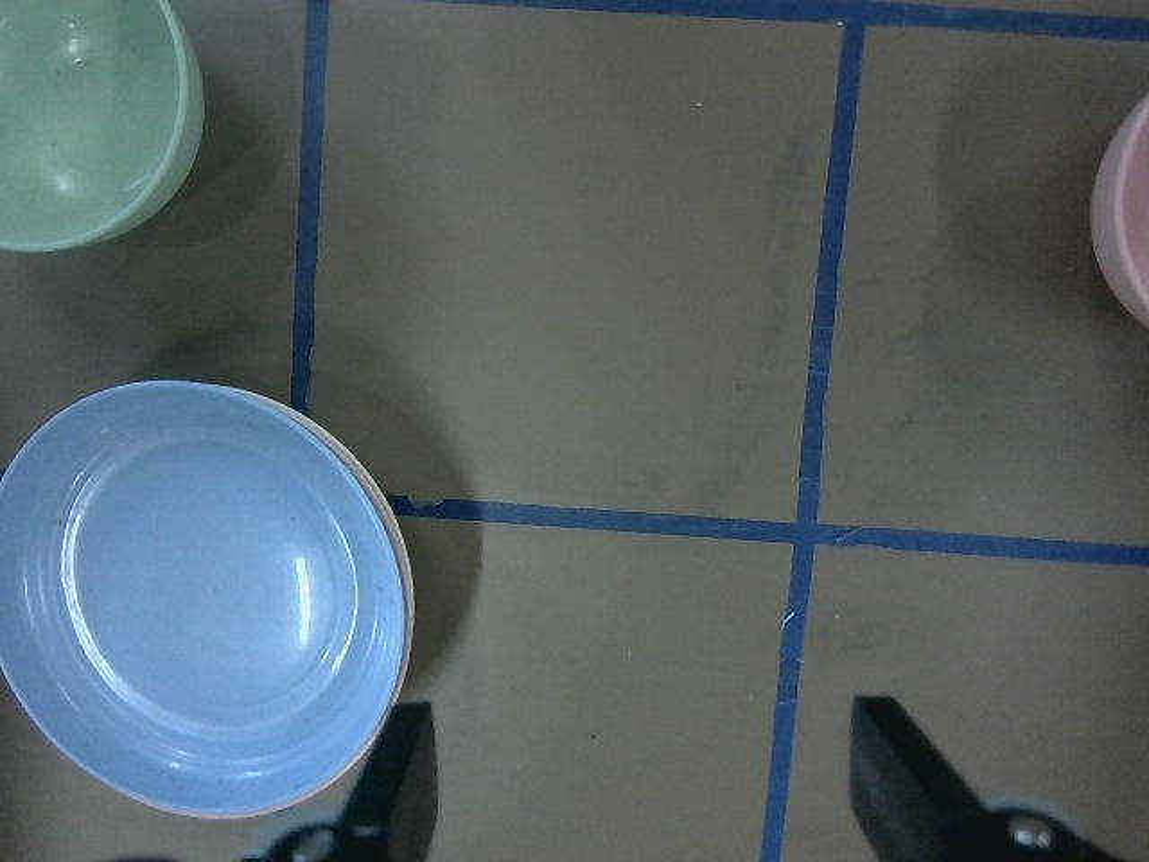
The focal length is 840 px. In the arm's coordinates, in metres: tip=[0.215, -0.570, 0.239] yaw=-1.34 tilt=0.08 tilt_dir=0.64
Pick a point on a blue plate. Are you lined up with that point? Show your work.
Blue plate: pixel (205, 579)
Going straight down, the gripper lands at: (621, 532)
Gap right in the image ≈ -0.201 m
Gap up in the image ≈ -0.019 m
Image right, in the arm's axes = (cos(yaw), sin(yaw)) = (cos(-1.34), sin(-1.34)) = (0.229, -0.973)
Image up, in the arm's axes = (-sin(yaw), cos(yaw)) = (0.973, 0.229)
Move = gap right * image right + gap up * image up = -0.201 * (0.229, -0.973) + (-0.019) * (0.973, 0.229) = (-0.065, 0.191) m
Goal = tip + move = (0.215, -0.570) + (-0.065, 0.191) = (0.150, -0.379) m
Length of the move = sqrt((-0.065)^2 + 0.191^2) = 0.202 m
Lined up (within 0.02 m)? 0.202 >= 0.02, so no
